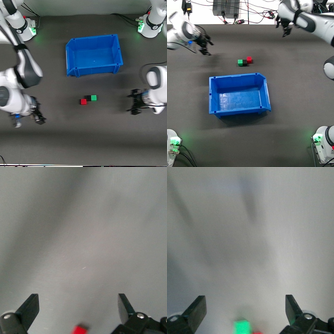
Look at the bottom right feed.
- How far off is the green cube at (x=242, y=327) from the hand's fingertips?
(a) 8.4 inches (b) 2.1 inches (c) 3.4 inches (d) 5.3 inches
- a
